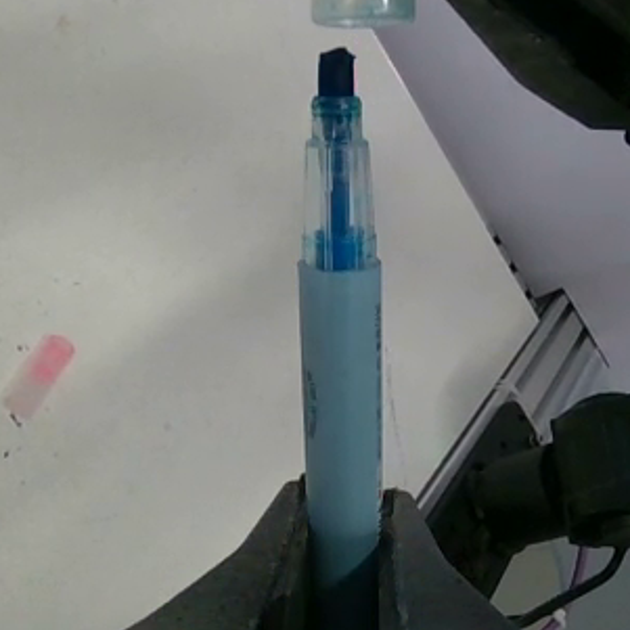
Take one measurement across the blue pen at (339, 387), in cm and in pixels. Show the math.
True span ≈ 1.0 cm
Endpoints: (302, 387), (379, 387)
Span in pixels = 379 − 302 = 77 px
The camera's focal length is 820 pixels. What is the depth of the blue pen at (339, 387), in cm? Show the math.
Depth = focal length × true span / span in pixels = 820 × 1.0 / 77 = 10.6 cm
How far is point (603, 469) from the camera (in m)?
0.476
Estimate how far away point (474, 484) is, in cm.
55.5
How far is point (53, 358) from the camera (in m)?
0.368
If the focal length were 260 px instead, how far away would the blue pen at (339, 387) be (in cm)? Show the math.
Depth = focal length × true span / span in pixels = 260 × 1.0 / 77 = 3.4 cm
